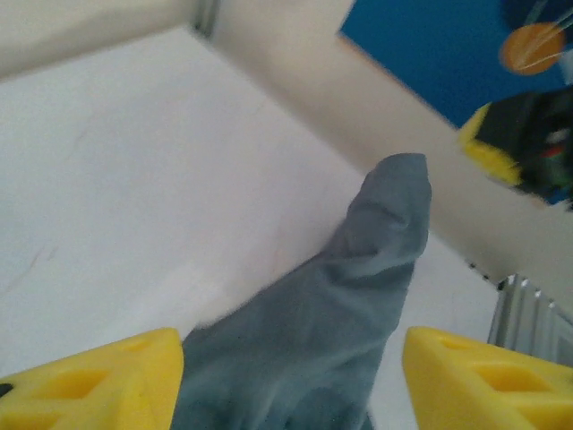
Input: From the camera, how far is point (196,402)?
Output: 31.2 cm.
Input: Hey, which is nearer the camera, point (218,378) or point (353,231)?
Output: Point (218,378).
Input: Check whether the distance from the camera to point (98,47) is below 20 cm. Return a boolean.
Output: False
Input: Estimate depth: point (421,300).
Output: 49.5 cm.
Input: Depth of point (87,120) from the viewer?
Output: 44.0 cm.
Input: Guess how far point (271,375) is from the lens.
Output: 33.5 cm.
